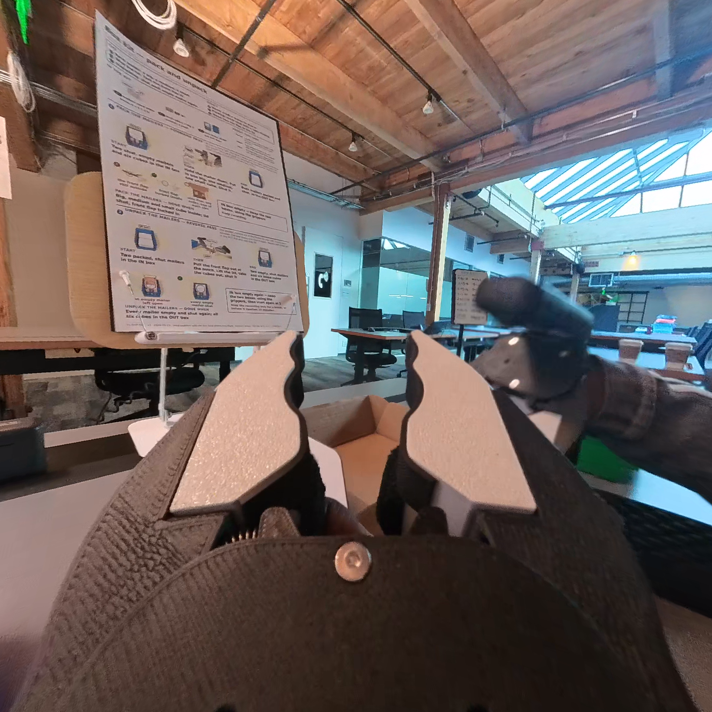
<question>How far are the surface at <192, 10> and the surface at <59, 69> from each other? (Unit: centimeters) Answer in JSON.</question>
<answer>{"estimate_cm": 240.2}</answer>
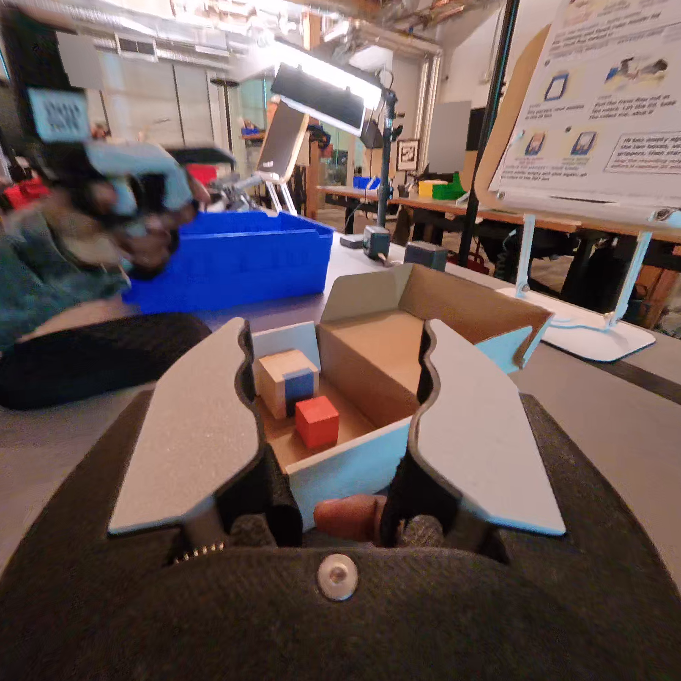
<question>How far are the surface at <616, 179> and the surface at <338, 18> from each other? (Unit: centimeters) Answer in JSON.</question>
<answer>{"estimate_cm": 572.2}</answer>
